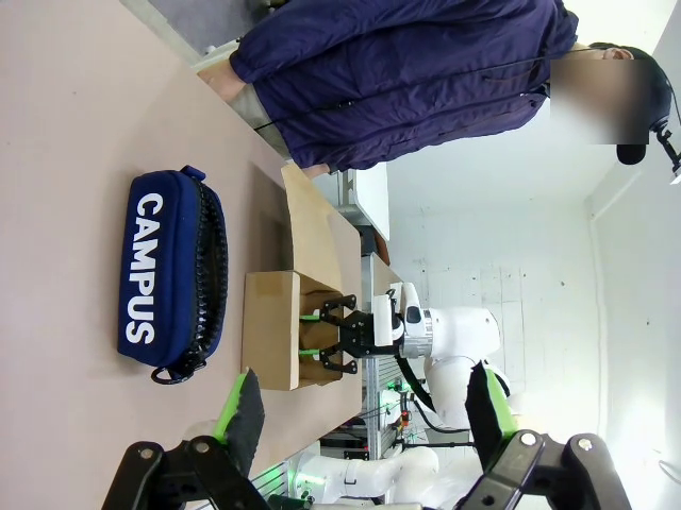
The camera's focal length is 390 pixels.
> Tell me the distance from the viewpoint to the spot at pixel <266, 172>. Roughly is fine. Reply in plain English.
Looking through the camera, the spot at pixel <266, 172> is about 70 cm away.
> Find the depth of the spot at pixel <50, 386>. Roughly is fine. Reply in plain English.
From the look of it, the spot at pixel <50, 386> is 26 cm from the camera.
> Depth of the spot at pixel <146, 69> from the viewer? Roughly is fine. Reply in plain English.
The z-distance from the camera to the spot at pixel <146, 69> is 39 cm.
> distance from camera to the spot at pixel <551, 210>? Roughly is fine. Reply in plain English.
The depth of the spot at pixel <551, 210> is 323 cm.
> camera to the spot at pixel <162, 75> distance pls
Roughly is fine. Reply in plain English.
The camera is separated from the spot at pixel <162, 75> by 42 cm.
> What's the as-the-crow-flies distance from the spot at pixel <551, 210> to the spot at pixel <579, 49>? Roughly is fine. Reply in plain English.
The actual distance between the spot at pixel <551, 210> and the spot at pixel <579, 49> is close to 302 cm.
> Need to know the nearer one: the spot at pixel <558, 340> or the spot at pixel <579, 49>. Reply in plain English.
Weighing the spot at pixel <558, 340> against the spot at pixel <579, 49> for camera distance, the nearer is the spot at pixel <579, 49>.
